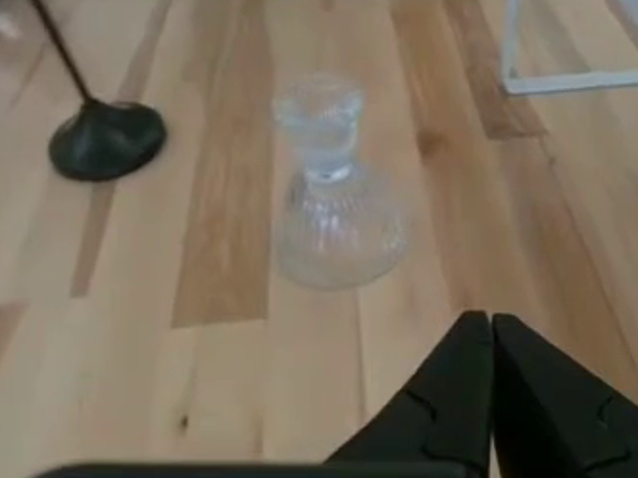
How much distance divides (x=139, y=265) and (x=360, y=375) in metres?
0.135

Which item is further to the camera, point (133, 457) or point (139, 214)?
point (139, 214)

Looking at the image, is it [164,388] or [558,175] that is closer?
[164,388]

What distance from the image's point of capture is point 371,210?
35.1 cm

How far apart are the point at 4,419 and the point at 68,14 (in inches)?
14.43

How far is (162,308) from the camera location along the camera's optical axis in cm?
32.4

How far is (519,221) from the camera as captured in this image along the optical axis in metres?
0.330

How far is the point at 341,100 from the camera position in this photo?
0.272 metres

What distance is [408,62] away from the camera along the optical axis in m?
0.446

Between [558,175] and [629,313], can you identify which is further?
[558,175]

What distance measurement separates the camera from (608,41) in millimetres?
437

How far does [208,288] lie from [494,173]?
172 mm

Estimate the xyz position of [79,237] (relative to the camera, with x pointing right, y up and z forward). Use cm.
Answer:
(-12.6, 0.1, 36.6)

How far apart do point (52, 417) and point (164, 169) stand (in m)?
0.159

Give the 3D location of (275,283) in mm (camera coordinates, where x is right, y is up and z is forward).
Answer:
(-20, -22, 325)

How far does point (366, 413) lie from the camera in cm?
26.9

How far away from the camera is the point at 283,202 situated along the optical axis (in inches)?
14.34

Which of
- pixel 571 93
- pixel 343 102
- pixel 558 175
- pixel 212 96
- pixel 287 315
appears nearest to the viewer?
pixel 343 102

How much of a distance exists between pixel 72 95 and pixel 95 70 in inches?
1.20

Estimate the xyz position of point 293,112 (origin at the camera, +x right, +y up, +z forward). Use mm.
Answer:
(-10, 54, 270)

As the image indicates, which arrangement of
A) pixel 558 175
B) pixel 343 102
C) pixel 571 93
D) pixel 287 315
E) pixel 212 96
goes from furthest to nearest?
1. pixel 212 96
2. pixel 571 93
3. pixel 558 175
4. pixel 287 315
5. pixel 343 102

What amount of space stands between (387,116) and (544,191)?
0.118 meters

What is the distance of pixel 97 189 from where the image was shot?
0.391 metres
